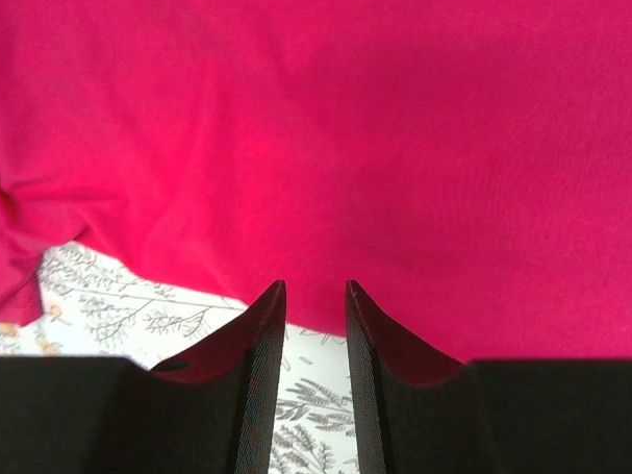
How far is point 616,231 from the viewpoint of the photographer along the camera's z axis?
157 mm

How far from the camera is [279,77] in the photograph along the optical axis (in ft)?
0.566

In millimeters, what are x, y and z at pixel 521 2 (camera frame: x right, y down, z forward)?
(71, -81, 140)

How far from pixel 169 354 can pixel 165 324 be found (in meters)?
0.023

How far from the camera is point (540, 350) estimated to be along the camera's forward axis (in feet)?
0.600

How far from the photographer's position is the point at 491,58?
5.86 inches

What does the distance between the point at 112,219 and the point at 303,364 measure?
131mm

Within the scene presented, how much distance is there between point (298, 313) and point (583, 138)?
14.6cm

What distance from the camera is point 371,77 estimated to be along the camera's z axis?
0.163 m

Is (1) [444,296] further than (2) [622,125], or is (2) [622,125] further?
(1) [444,296]

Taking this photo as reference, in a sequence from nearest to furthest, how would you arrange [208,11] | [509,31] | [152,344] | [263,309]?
[263,309] < [509,31] < [208,11] < [152,344]

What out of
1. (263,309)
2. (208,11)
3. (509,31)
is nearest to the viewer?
(263,309)

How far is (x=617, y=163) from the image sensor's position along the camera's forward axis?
0.489 ft

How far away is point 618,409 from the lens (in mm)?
31

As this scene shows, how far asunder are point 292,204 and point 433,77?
0.081 m

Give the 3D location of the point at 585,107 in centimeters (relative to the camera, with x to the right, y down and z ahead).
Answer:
(9.7, -4.7, 14.6)

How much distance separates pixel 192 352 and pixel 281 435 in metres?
0.199

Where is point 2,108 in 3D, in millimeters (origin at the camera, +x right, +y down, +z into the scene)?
(-170, -69, 220)

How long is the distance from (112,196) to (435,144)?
0.167 metres

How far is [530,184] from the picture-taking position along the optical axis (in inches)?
6.32

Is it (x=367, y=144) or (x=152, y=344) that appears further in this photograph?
(x=152, y=344)

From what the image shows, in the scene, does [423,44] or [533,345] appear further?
[533,345]

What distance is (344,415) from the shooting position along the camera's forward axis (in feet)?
0.765
